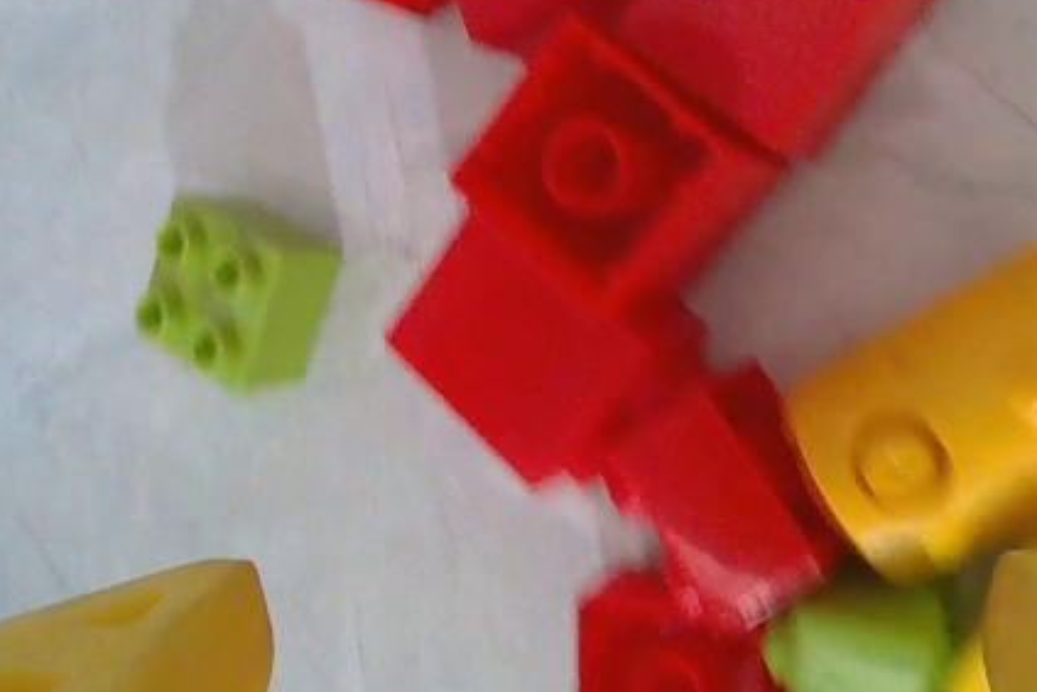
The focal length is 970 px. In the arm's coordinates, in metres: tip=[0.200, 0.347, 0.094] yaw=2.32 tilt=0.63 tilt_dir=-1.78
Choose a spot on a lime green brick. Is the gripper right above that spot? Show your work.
Lime green brick: pixel (236, 300)
Where the gripper would land: (758, 500)
Offset right in the image: about -0.108 m
Offset up in the image: about 0.029 m
Image right, in the arm's axes = (cos(yaw), sin(yaw)) = (cos(2.32), sin(2.32)) = (-0.681, 0.732)
Image up, in the arm's axes = (-sin(yaw), cos(yaw)) = (-0.732, -0.681)
Move = offset right * image right + offset up * image up = -0.108 * (-0.681, 0.732) + 0.029 * (-0.732, -0.681) = (0.052, -0.099) m
New position = tip + move = (0.200, 0.347) + (0.052, -0.099) = (0.252, 0.248) m
Length of the move = sqrt(0.052^2 + (-0.099)^2) = 0.112 m
Lined up (within 0.02 m)? 0.112 >= 0.02, so no
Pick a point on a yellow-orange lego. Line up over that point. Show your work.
Yellow-orange lego: pixel (994, 411)
Where the gripper would land: (758, 500)
Offset right in the image: about 0.032 m
Offset up in the image: about 0.014 m
Image right, in the arm's axes = (cos(yaw), sin(yaw)) = (cos(2.32), sin(2.32)) = (-0.681, 0.732)
Image up, in the arm's axes = (-sin(yaw), cos(yaw)) = (-0.732, -0.681)
Move = offset right * image right + offset up * image up = 0.032 * (-0.681, 0.732) + 0.014 * (-0.732, -0.681) = (-0.032, 0.014) m
New position = tip + move = (0.200, 0.347) + (-0.032, 0.014) = (0.168, 0.361) m
Length of the move = sqrt((-0.032)^2 + 0.014^2) = 0.035 m
Lined up before the move (within 0.02 m)? 0.035 >= 0.02, so no
